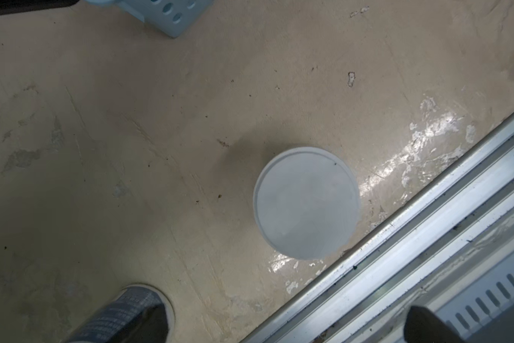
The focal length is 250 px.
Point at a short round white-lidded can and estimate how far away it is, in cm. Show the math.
Pixel: (307, 202)
Edges: (306, 147), (306, 260)
Size in the image = 260 - 147 = 113 px
Actual size ≈ 6.4 cm
Depth = focal length * actual size / size in the image = 250 * 6.4 / 113 = 14.2 cm
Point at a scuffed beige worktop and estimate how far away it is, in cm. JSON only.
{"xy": [94, 151], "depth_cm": 22.5}
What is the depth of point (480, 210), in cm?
22.2
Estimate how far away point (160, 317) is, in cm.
9.8
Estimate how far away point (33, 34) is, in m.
0.215
